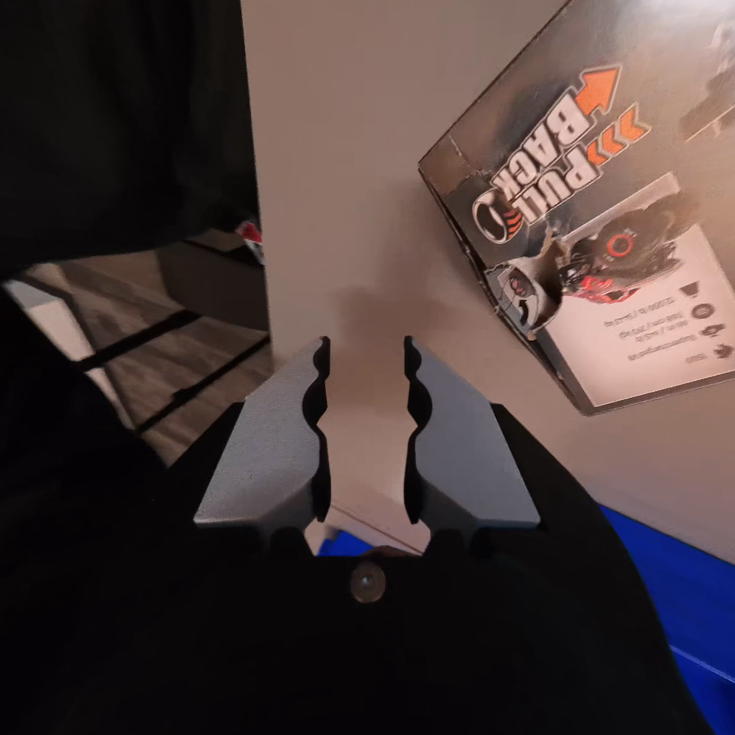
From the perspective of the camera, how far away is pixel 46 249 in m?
0.235

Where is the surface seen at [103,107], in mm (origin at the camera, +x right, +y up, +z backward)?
(-178, 175, -208)

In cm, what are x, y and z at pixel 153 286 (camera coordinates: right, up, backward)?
(-109.7, 41.5, -158.2)

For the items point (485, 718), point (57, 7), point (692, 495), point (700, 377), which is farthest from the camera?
point (692, 495)

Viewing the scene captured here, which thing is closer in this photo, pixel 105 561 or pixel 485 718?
pixel 485 718

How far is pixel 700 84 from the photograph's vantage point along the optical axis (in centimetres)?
8.5

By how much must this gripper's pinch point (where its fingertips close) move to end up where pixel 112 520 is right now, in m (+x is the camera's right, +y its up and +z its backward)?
(-0.165, -0.113, -0.046)

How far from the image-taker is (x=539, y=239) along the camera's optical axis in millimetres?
121

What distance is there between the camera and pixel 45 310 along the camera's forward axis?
6.207 feet

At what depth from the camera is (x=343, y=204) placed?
0.236m

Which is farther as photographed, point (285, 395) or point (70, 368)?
point (70, 368)

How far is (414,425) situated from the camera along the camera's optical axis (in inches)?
12.97

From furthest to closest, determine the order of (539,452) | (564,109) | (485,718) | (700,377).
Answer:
(700,377) > (564,109) > (539,452) > (485,718)

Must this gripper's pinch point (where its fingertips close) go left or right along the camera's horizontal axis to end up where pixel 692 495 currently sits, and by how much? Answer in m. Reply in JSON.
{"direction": "right", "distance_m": 0.255}

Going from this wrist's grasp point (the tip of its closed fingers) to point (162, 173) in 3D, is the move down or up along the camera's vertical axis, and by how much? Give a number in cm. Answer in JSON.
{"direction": "up", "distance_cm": 15.0}

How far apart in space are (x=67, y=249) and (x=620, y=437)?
0.464m

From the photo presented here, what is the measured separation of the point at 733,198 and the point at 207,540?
168 millimetres

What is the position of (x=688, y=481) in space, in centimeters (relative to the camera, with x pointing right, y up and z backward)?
(24.7, -8.7, -23.7)

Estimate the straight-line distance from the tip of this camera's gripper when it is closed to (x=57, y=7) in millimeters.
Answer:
251

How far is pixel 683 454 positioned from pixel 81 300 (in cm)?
273.5

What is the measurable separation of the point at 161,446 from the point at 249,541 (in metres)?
3.508

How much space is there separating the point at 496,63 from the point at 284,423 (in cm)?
21.3

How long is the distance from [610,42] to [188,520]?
0.164 meters

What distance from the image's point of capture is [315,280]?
0.284 m

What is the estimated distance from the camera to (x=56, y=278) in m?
1.939

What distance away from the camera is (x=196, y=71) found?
227 mm

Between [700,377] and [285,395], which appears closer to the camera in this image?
[285,395]
